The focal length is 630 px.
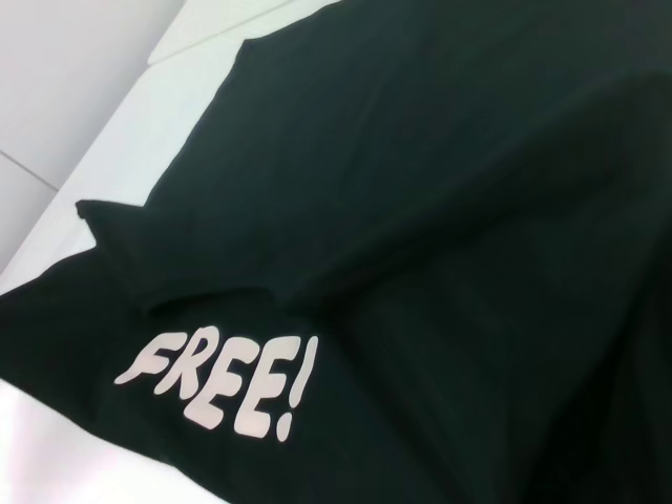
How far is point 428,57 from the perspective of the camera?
429mm

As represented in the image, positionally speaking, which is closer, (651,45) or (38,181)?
(651,45)

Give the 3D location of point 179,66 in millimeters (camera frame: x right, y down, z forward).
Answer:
(-211, -243, 830)

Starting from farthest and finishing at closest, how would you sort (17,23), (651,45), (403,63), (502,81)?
(17,23), (403,63), (502,81), (651,45)

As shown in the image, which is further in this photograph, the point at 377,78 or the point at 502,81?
the point at 377,78

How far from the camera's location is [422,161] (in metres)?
0.377

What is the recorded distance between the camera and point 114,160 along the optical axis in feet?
2.570

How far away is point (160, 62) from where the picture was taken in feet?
2.969

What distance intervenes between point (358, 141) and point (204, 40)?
480 millimetres

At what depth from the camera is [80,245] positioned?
691mm

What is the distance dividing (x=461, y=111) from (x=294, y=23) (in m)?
0.303

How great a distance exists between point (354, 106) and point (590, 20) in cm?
16.5

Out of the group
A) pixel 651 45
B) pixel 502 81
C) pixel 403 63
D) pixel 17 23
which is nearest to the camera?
pixel 651 45

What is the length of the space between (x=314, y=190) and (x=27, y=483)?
283 mm

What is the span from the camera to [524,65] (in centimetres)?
36.4

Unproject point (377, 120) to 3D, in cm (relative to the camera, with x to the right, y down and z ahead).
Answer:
(2.4, -9.0, 42.5)

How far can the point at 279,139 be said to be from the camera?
49.8cm

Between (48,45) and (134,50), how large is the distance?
12.8cm

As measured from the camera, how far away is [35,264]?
75.8 centimetres

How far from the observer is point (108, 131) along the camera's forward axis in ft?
2.876

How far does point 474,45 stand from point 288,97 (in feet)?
0.588

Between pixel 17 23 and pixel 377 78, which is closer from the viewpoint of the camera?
pixel 377 78

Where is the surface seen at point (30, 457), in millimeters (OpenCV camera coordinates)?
(-223, 146, 461)
